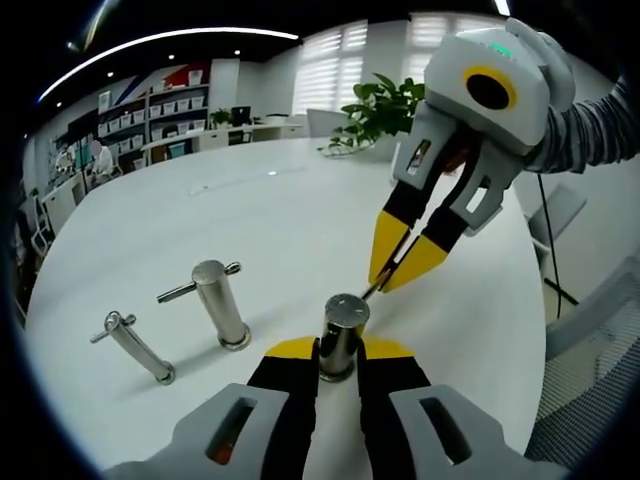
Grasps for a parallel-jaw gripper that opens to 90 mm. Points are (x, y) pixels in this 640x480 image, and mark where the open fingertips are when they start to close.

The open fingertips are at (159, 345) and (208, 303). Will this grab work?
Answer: No

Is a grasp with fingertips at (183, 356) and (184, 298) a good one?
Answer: Yes

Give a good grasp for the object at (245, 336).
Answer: [[162, 333], [265, 293]]

